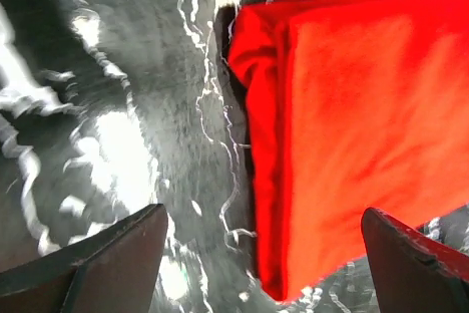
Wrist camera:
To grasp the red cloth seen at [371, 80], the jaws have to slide right.
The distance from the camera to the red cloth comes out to 24.6 cm.
